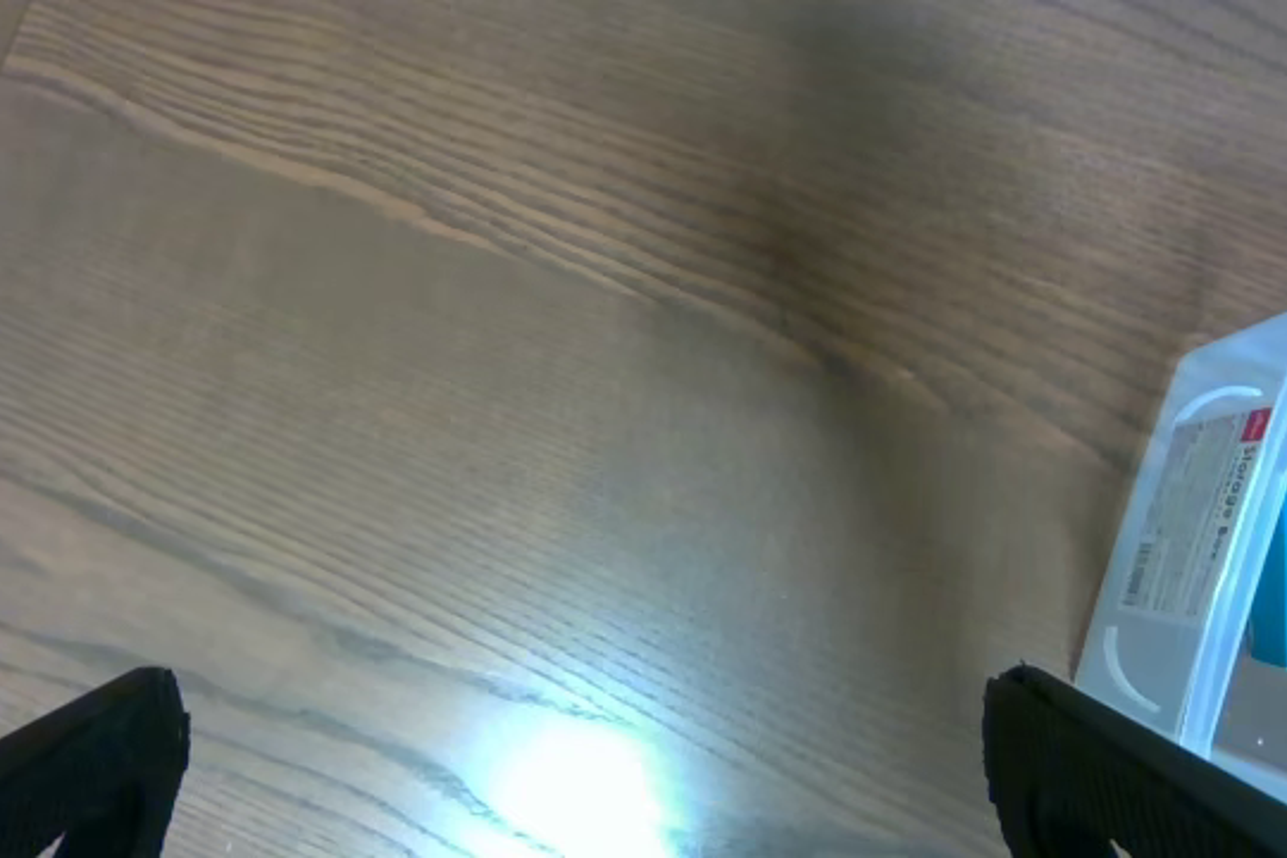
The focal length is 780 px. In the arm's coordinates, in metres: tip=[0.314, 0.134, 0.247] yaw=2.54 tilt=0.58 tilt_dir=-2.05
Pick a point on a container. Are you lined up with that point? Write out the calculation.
Container: at (1261, 415)
Going straight down, the gripper lands at: (646, 574)
Offset right in the picture ≈ 0.228 m
Offset up in the picture ≈ 0.064 m
Picture right, in the arm's axes = (cos(yaw), sin(yaw)) = (cos(2.54), sin(2.54)) = (-0.824, 0.566)
Picture up, in the arm's axes = (-sin(yaw), cos(yaw)) = (-0.566, -0.824)
Move = offset right × picture right + offset up × picture up = 0.228 × (-0.824, 0.566) + 0.064 × (-0.566, -0.824) = (-0.224, 0.076) m
Goal = tip + move = (0.314, 0.134) + (-0.224, 0.076) = (0.090, 0.210) m
Distance to move = √((-0.224)² + 0.076²) = 0.237 m
Lined up (within 0.02 m)? 0.237 ≥ 0.02, so no
